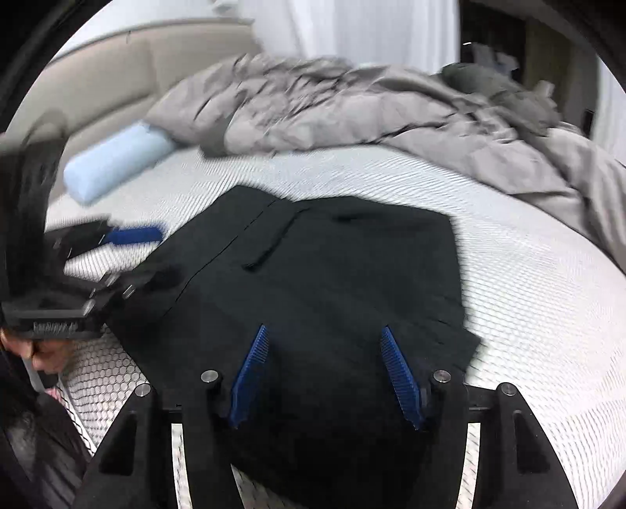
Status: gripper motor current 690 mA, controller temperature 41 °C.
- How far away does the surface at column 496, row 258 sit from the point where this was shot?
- 26 cm
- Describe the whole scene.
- A dark garment lies on a bed with a white textured surface, with crumpled grey bedding and a light blue rolled or cylindrical item further back. Black gripper jaws with blue ridged pads are in the foreground, and another similar gripper is at the left with a hand below it. A padded beige headboard and white curtains are in the background.
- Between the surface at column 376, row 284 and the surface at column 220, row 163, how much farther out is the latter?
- 38 cm
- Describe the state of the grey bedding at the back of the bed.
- Crumpled and pushed aside
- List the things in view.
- A black garment, a bed with a white textured surface, crumpled grey bedding, a light blue cylindrical item, a beige headboard, white curtains, two black grippers with blue pads and part of a hand.
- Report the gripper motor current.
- 690 mA
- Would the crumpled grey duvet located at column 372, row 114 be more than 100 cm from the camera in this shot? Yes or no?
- No
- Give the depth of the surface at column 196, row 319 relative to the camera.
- 15 cm
